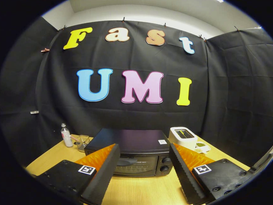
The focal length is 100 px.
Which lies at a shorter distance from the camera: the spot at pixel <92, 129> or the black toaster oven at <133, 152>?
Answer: black toaster oven at <133, 152>
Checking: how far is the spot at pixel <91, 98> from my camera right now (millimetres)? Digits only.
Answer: 797
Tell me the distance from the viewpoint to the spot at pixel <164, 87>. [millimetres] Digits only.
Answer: 876
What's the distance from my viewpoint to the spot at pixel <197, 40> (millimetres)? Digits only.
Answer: 906
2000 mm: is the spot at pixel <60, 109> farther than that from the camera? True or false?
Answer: false
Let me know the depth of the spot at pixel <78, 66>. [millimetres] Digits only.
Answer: 762
